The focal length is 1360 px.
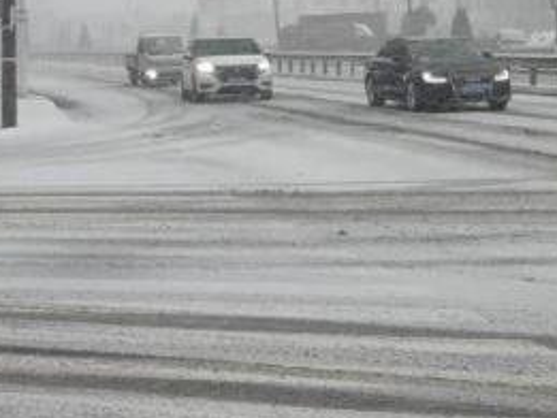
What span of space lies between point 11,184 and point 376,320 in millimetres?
9161

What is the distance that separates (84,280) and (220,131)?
15.4 metres

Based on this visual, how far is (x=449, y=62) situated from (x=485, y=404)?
23158 millimetres

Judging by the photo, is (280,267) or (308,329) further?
(280,267)

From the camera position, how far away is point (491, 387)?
5.68 m

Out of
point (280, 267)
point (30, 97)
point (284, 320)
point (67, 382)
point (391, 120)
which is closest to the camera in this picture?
point (67, 382)

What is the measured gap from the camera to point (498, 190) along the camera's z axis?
1378cm

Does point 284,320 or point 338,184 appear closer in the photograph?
point 284,320

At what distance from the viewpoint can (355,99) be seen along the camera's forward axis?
35.5 meters

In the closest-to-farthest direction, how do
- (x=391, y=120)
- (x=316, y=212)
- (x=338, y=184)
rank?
(x=316, y=212) → (x=338, y=184) → (x=391, y=120)

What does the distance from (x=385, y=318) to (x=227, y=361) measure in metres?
1.23

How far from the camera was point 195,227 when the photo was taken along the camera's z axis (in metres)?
11.3

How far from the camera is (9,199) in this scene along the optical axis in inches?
548

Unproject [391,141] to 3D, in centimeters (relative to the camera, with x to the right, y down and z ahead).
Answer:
(173, -103, 2074)

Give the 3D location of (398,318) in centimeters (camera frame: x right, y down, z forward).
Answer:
(63, 58, 720)

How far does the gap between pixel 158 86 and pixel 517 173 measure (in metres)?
34.2

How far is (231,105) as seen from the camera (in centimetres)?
3277

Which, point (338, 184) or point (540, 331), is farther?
point (338, 184)

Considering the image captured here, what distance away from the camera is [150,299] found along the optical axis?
26.2ft

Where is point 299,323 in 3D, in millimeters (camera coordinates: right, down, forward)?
(113, 592, 7148)

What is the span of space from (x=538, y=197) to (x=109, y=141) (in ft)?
34.3

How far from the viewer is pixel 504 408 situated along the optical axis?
17.5ft

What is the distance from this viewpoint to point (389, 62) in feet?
97.9
